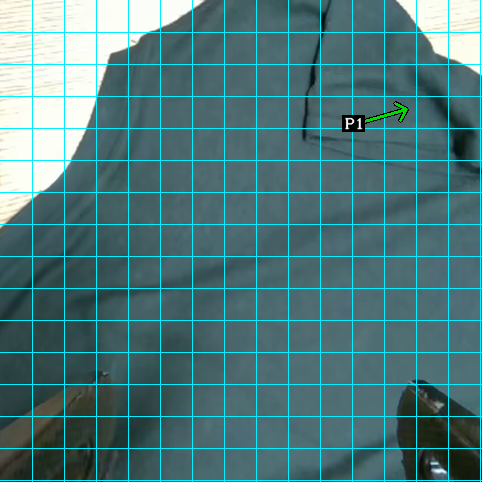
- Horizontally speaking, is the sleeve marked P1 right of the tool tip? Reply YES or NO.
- YES
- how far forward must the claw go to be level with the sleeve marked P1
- 274 millimetres
